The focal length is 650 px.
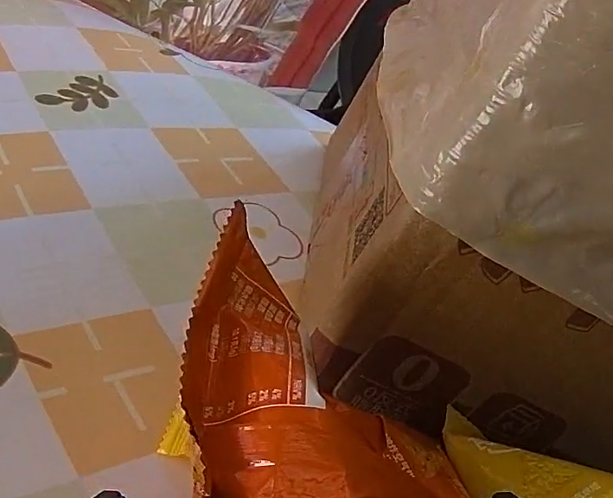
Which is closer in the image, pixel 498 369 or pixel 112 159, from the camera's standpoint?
pixel 498 369

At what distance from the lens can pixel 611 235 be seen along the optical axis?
6.50 inches

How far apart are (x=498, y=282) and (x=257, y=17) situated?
2.781 feet

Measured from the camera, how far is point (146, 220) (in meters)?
0.266

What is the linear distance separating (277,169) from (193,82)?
85mm

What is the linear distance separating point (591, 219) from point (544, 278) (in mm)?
23

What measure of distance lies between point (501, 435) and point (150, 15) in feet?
2.525

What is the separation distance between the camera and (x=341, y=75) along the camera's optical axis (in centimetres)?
135.6

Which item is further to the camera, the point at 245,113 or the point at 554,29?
the point at 245,113

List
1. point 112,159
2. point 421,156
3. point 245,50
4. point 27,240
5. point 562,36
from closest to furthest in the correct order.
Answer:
point 562,36, point 421,156, point 27,240, point 112,159, point 245,50

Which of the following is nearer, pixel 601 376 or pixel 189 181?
pixel 601 376

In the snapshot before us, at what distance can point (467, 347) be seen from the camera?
0.199m

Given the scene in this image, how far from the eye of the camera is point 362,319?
0.201 meters

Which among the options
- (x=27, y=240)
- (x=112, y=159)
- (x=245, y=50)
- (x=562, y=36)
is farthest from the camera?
(x=245, y=50)

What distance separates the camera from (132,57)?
36.6cm

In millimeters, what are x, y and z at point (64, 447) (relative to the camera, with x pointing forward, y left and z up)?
(178, 73, -58)

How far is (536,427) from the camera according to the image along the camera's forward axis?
0.213 meters

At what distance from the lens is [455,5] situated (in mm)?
216

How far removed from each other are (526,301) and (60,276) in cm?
16.0

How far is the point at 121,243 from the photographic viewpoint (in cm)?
25.0

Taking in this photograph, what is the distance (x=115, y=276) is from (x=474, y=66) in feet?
0.485

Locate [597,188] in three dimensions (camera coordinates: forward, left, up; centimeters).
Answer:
(16.0, -7.7, 1.8)

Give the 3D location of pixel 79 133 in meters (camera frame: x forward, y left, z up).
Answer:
(0.289, 0.106, 0.057)
